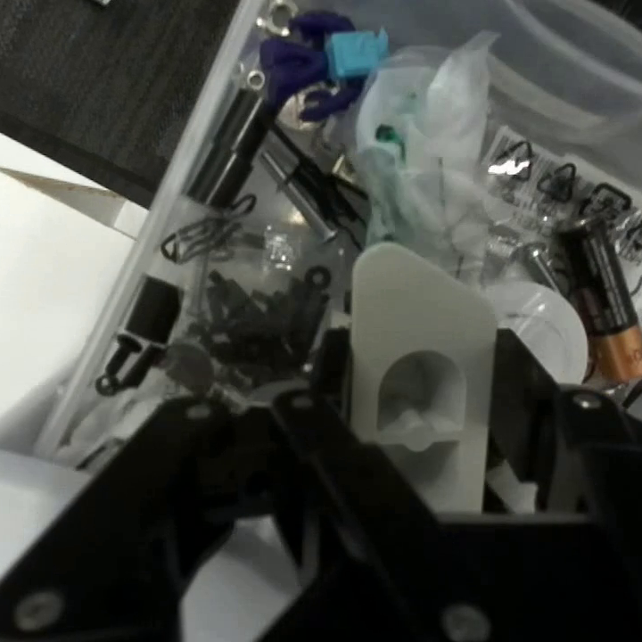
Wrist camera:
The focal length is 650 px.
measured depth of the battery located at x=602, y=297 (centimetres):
18
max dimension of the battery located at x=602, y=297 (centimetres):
5
